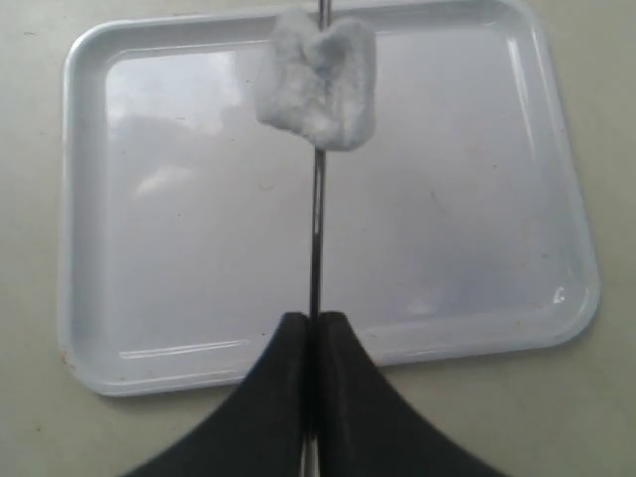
Query: Checking: how far is the surface at x=392, y=280 from my camera right now?
Result: I'd say 9.8 in.
Query: Farther one, the surface at x=517, y=67 or the surface at x=533, y=461?
Result: The surface at x=517, y=67, it's more distant.
Query: How far away does the surface at x=51, y=184 sit from the point where this was shot?
Result: Looks like 10.2 in.
Query: How far into the scene is the surface at x=256, y=162, counting from the camera?
Result: The camera is 10.3 in from the surface at x=256, y=162.
Query: Tell me the distance from the viewpoint to the surface at x=453, y=235.
Result: 10.0 in from the camera.
Query: I want to know how far the surface at x=513, y=88 is from the camera.
Result: 10.7 in from the camera.
Query: So how far is the surface at x=517, y=67 from the surface at x=256, y=162?
Result: Straight line: 6.0 in.
